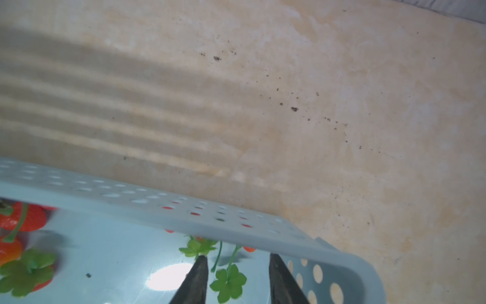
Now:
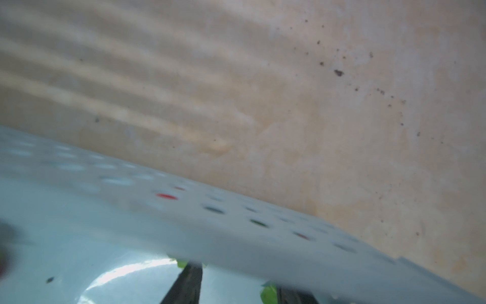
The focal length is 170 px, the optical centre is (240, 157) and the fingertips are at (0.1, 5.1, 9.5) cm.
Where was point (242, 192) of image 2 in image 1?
[229, 201]
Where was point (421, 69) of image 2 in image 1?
[356, 100]
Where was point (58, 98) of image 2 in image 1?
[98, 146]
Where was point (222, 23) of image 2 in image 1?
[208, 84]
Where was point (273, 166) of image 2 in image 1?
[251, 180]
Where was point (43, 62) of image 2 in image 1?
[88, 122]
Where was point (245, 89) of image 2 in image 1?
[227, 127]
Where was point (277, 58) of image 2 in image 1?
[248, 103]
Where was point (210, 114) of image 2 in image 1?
[203, 147]
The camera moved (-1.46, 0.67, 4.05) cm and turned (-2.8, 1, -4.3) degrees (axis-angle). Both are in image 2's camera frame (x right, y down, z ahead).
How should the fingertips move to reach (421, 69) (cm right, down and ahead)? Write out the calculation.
Same point in image 1: (356, 100)
Lens distortion: small
Corrected for the turn = (356, 100) rotated by (2.8, -1, 4.3) degrees = (358, 100)
Parallax in x = 358 − 421 = -63 px
Pixels from centre = 358 − 240 = 118 px
Depth = (focal length × move right − pixels from centre × move ahead) ÷ parallax = (170 × (-1.46) − 118 × 4.05) ÷ (-63) = (-248.2 − 477.9) ÷ (-63) = -726.1 ÷ (-63) = 11.5 cm
Right of the camera ≈ 12.3 cm
Down from the camera ≈ -5.6 cm
Offset = (right, down, depth) − fingertips = (12.3, -5.6, 11.5) − (0.1, 5.1, 9.5) = (12.2, -10.7, 2.0) cm
If I closed now, would that point be between the fingertips? no
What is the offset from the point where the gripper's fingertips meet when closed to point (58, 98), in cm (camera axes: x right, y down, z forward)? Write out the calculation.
Same point in image 1: (98, 146)
Lens distortion: small
Corrected for the turn = (98, 146) rotated by (2.8, -1, 4.3) degrees = (94, 126)
Parallax in x = 94 − 58 = 36 px
Pixels from centre = 94 − 240 = -146 px
Depth = (focal length × move right − pixels from centre × move ahead) ÷ parallax = (170 × (-1.46) − (-146) × 4.05) ÷ 36 = (-248.2 − (-591.3)) ÷ 36 = 343.1 ÷ 36 = 9.5 cm
Right of the camera ≈ -10.2 cm
Down from the camera ≈ -3.1 cm
Offset = (right, down, depth) − fingertips = (-10.2, -3.1, 9.5) − (0.1, 5.1, 9.5) = (-10.3, -8.2, 0.0) cm
If I closed now, would that point be between the fingertips? no
